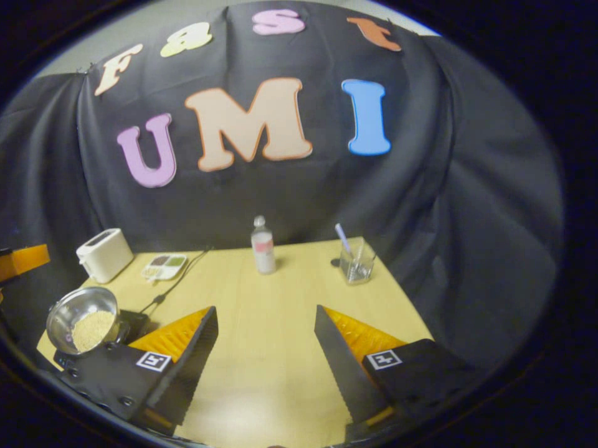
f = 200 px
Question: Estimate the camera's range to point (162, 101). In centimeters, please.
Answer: About 43.9 centimeters.

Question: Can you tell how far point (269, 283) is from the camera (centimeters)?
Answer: About 55.1 centimeters.

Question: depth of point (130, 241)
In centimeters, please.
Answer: About 65.9 centimeters.

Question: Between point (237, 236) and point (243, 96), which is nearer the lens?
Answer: Point (243, 96).

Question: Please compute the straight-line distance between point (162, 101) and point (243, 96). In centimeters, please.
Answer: About 29.0 centimeters.

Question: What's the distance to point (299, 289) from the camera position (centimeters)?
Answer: About 52.7 centimeters.

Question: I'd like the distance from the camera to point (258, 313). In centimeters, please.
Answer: About 43.9 centimeters.

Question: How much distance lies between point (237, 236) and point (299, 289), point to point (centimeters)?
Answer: About 35.6 centimeters.

